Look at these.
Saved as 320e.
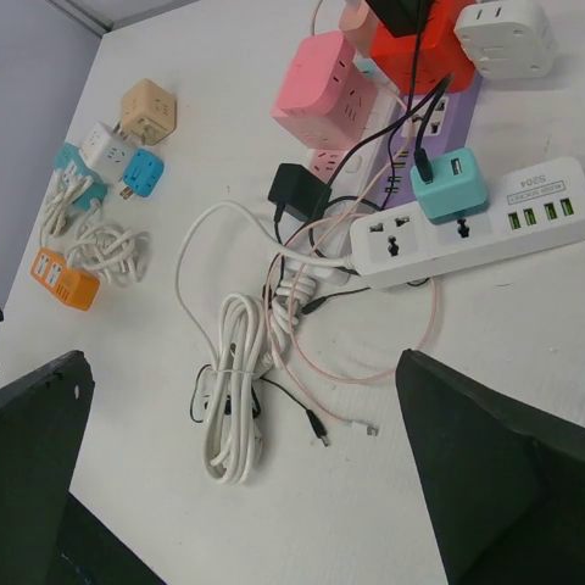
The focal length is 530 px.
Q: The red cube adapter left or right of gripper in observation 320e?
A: right
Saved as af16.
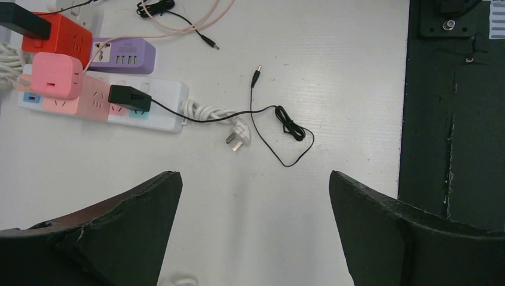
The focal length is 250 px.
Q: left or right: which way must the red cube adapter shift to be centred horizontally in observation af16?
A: right
